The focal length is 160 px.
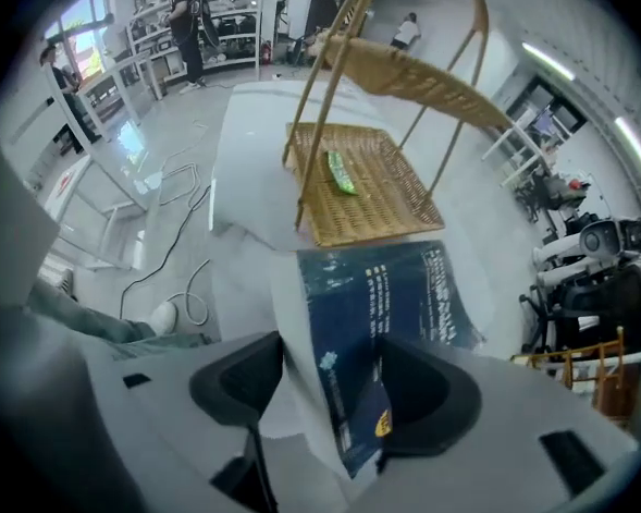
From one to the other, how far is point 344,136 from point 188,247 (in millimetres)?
792

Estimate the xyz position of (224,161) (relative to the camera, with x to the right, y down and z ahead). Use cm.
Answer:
(-19.4, -18.8, 28.1)

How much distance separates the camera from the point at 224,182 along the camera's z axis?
262 mm

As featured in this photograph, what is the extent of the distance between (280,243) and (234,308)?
0.107 m

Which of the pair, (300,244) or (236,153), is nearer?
(300,244)

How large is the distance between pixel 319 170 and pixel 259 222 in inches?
5.18

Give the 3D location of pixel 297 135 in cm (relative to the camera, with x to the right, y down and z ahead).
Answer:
(-4.4, -21.5, 25.4)

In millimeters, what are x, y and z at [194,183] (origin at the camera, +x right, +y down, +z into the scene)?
(-726, -410, 777)

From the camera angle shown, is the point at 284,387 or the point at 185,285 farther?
the point at 185,285

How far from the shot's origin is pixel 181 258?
64.5cm

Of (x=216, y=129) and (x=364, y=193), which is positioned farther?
(x=216, y=129)

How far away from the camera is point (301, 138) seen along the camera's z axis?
0.257 metres

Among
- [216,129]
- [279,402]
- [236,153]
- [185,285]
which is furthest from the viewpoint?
[216,129]

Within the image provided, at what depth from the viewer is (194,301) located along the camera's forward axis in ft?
2.085

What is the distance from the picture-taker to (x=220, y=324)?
0.612 feet

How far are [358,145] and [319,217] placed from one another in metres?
0.191

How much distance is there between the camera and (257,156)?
0.293 m

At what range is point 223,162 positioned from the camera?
0.917 feet

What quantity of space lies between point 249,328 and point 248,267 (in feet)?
0.261

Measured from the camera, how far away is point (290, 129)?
244 millimetres

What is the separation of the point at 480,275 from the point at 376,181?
303mm

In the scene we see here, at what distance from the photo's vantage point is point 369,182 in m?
0.268

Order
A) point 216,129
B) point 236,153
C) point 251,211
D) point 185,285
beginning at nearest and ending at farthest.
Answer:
point 251,211
point 236,153
point 185,285
point 216,129
